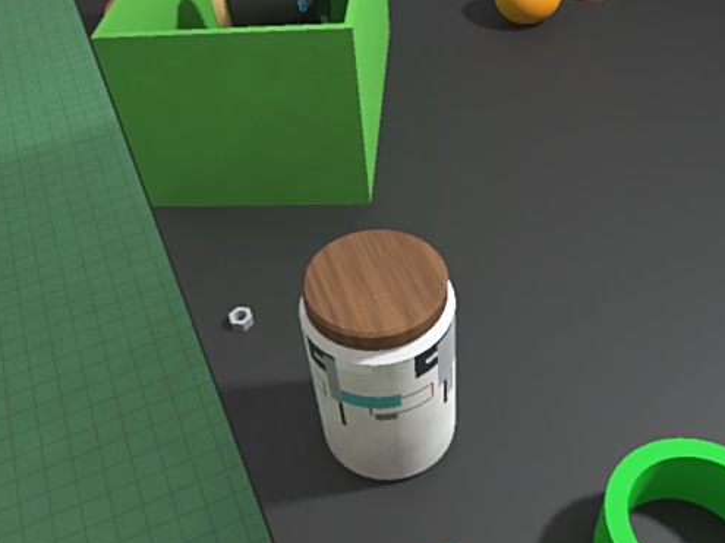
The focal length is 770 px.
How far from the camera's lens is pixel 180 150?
65.3 centimetres

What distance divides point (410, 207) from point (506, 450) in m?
0.247

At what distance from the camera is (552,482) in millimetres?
484

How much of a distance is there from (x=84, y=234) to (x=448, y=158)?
120.0 cm

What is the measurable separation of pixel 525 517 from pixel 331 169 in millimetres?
324

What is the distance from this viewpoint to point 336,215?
2.209 feet

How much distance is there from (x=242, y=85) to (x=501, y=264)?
0.813 feet

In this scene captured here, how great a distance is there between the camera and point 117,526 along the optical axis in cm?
121.0

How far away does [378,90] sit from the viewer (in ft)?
2.480

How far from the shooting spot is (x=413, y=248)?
432mm

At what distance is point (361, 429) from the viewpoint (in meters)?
0.451

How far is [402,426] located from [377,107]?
38.4 centimetres

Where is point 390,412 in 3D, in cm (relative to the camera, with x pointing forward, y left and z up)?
(43.4, -1.6, -7.8)

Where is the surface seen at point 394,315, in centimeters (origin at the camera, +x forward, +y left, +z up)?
(39.9, -1.7, -2.2)

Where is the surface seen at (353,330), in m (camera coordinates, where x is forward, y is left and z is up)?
(0.394, 0.004, -0.030)

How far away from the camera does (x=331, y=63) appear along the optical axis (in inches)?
22.87

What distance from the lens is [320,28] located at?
22.11 inches

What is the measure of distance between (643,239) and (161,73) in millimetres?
403
